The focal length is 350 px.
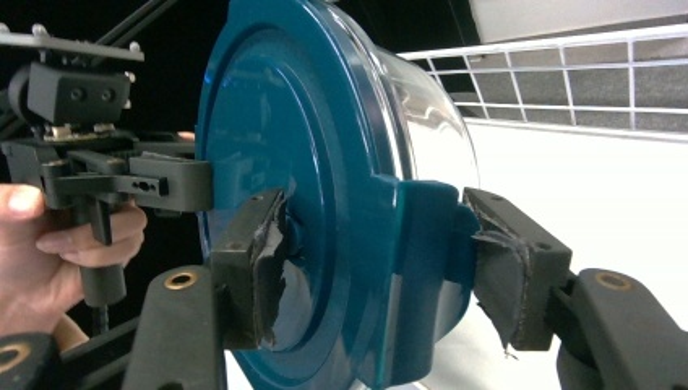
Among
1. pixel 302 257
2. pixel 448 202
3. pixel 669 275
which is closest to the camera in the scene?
pixel 448 202

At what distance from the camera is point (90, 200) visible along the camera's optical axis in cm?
18.2

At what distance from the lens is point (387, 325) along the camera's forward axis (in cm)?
7.7

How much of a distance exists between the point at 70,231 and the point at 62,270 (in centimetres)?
4.6

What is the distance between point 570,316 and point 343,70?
0.229 feet

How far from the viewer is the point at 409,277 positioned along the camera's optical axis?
0.255 feet

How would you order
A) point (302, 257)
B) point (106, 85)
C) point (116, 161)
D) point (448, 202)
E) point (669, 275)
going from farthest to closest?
point (669, 275) → point (106, 85) → point (116, 161) → point (302, 257) → point (448, 202)

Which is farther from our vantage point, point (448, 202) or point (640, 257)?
point (640, 257)

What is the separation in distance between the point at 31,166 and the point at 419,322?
7.62 inches

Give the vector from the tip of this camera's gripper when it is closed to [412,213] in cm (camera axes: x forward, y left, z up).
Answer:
(-3.7, -0.6, 0.2)

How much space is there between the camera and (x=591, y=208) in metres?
0.344

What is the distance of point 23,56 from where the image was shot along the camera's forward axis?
193 millimetres

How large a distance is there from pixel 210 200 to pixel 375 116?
0.426 feet

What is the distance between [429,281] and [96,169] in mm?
166

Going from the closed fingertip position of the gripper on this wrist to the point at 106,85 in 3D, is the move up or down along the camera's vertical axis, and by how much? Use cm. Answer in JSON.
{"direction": "up", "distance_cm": 7.5}

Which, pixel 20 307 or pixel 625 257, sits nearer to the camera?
pixel 20 307

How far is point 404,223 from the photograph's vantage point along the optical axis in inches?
2.96

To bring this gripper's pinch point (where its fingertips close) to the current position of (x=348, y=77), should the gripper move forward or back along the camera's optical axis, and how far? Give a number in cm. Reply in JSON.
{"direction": "back", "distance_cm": 3.0}

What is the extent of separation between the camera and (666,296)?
271mm

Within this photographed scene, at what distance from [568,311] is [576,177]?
1.215 feet

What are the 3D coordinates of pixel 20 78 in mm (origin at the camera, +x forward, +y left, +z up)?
(191, 176, 63)

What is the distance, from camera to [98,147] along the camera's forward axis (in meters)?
0.208

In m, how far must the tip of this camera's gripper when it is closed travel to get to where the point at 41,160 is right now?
0.160

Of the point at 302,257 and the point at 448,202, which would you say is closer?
the point at 448,202

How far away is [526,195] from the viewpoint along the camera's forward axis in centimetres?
38.7

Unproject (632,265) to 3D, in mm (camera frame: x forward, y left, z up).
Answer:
(297, -245, -60)

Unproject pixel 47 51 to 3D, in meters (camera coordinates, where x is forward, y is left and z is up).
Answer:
(0.191, 0.161, 0.078)
